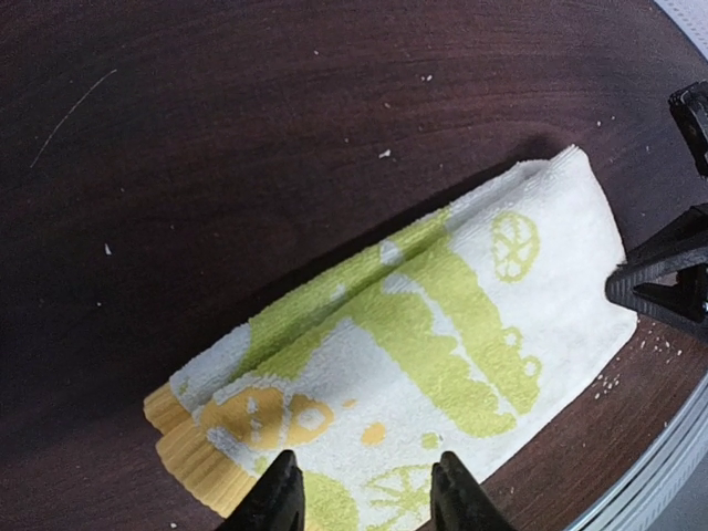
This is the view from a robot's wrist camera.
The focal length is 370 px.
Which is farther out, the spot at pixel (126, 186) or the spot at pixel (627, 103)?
spot at pixel (627, 103)

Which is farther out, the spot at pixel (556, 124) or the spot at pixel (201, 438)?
spot at pixel (556, 124)

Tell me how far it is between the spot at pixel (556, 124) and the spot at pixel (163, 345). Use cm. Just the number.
23.1

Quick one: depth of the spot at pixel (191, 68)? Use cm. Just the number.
12.7

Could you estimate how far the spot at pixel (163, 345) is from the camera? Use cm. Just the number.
13.0

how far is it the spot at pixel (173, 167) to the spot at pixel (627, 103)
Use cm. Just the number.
29.9

